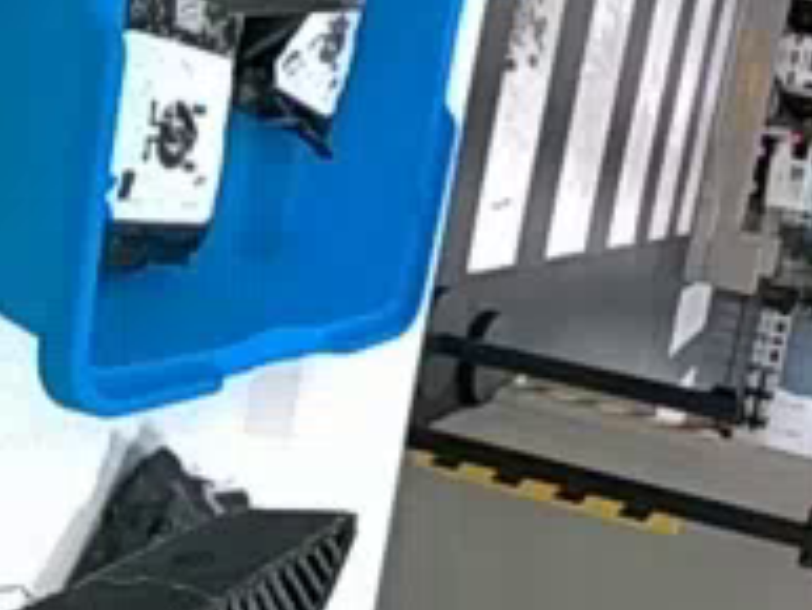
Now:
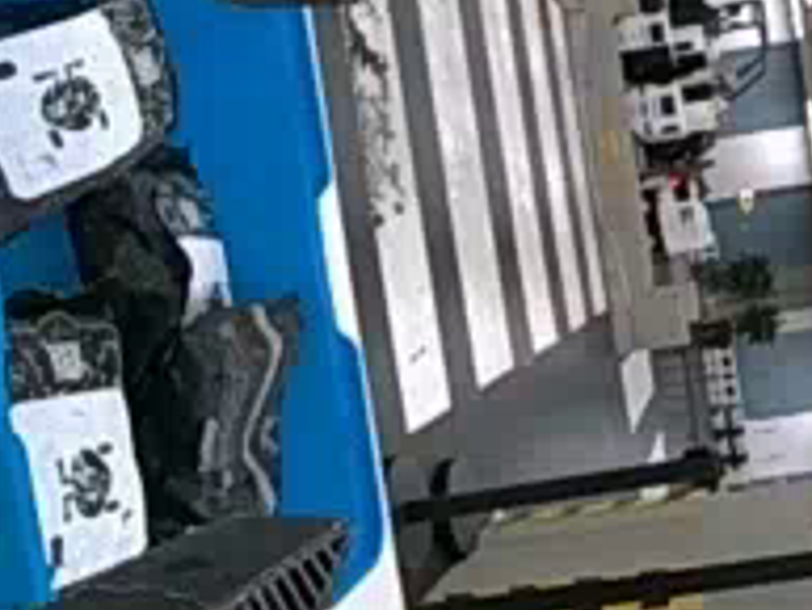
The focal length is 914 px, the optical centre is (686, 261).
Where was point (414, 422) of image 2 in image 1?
[475, 264]
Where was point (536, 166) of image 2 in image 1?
[673, 73]
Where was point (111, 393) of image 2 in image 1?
[222, 62]
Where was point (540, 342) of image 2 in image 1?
[616, 239]
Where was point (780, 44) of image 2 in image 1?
out of view
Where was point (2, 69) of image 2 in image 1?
out of view
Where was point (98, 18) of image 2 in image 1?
out of view
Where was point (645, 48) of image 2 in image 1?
out of view
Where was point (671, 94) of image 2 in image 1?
out of view
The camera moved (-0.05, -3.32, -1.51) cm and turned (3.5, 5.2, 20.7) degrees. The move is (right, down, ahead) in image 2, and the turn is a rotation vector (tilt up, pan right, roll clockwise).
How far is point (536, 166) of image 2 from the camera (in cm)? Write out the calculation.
Same point in image 1: (673, 73)
Lens distortion: small
With the camera's turn undone = (673, 73) rotated by (-3.5, -5.2, -20.7) degrees = (536, 160)
Disparity in y = 160 - 166 = -6 px, too small to triangulate
Estimated depth ≈ 492.5 cm
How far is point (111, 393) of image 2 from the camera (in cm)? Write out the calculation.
Same point in image 1: (222, 62)
Lens distortion: small
With the camera's turn undone = (222, 62) rotated by (-3.5, -5.2, -20.7) degrees = (84, 309)
Disparity in y = 309 - 393 = -84 px
Pixels from centre = 309 - 261 = 48 px
Depth = (focal length × move down - pixels from centre × move ahead) / disparity = (914 × (-3.32) - 48 × (-1.51)) / (-84) = (-3034.48 - (-72.48)) / (-84) = -2962 / (-84) = 35.3 cm
